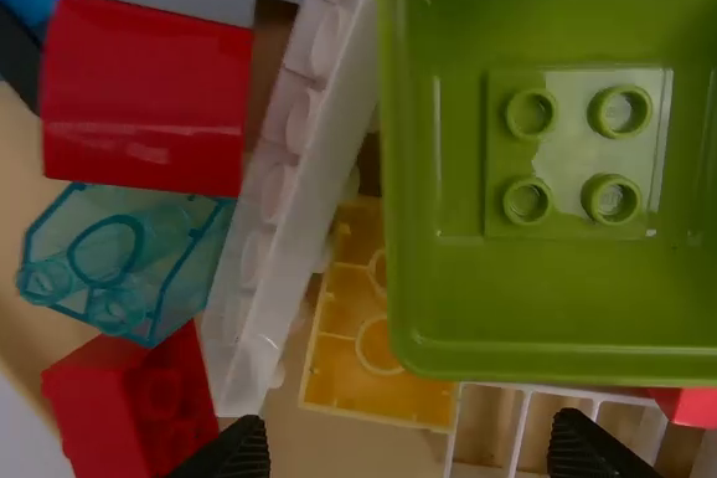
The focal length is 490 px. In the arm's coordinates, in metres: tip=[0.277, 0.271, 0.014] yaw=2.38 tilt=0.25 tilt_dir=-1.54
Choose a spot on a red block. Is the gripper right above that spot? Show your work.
Red block: at (144, 92)
Going straight down, the gripper lands at: (416, 418)
Error right in the image ≈ -0.050 m
Error up in the image ≈ 0.066 m
Image right, in the arm's axes = (cos(yaw), sin(yaw)) = (cos(2.38), sin(2.38)) = (-0.724, 0.690)
Image up, in the arm's axes = (-sin(yaw), cos(yaw)) = (-0.690, -0.724)
Move = error right × image right + error up × image up = -0.050 × (-0.724, 0.690) + 0.066 × (-0.690, -0.724) = (-0.009, -0.082) m
Goal = tip + move = (0.277, 0.271) + (-0.009, -0.082) = (0.268, 0.189) m
Length of the move = √((-0.009)² + (-0.082)²) = 0.082 m
Lined up (within 0.02 m)? 0.082 ≥ 0.02, so no
